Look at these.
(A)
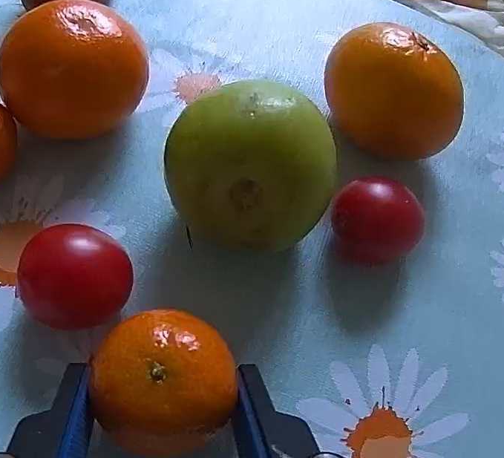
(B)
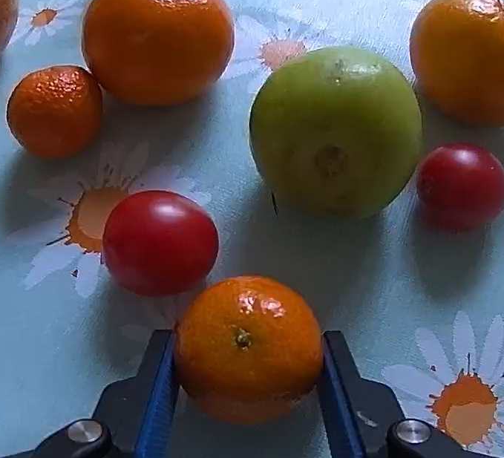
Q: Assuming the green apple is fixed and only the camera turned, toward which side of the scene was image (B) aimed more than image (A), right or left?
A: Left.
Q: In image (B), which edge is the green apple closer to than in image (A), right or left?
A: Right.
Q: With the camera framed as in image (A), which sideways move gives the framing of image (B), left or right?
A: Left.
